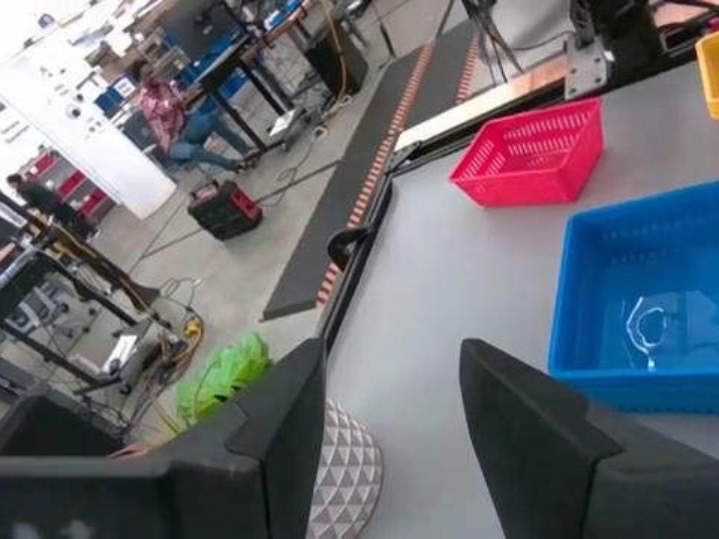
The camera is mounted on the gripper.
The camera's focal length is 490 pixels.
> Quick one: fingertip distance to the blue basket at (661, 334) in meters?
0.335
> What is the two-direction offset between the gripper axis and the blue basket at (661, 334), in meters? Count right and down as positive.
(0.221, 0.110)
